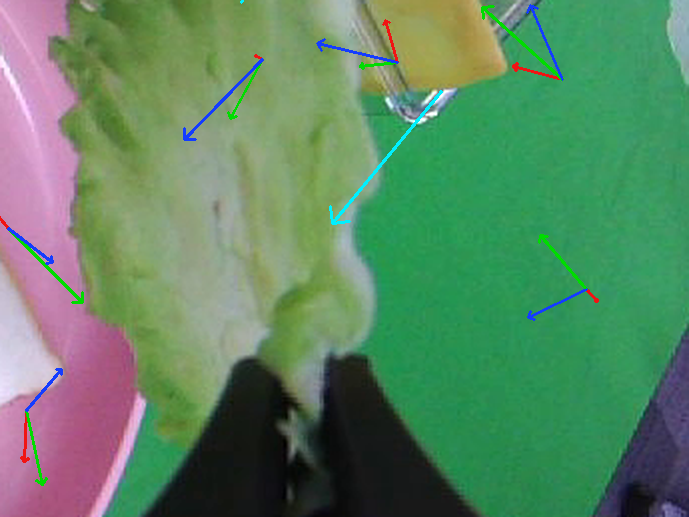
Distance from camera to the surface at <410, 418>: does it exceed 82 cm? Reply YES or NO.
NO
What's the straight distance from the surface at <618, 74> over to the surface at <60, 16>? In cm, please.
31.0 cm
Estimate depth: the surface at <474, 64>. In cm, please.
25.8 cm
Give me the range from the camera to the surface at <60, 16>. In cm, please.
22.7 cm
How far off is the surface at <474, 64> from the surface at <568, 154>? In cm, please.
18.6 cm
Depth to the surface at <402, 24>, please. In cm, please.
26.4 cm
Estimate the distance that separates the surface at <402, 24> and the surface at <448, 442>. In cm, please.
17.1 cm
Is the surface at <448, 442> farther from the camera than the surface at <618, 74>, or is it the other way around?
the surface at <618, 74>
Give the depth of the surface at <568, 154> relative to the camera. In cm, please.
43.3 cm
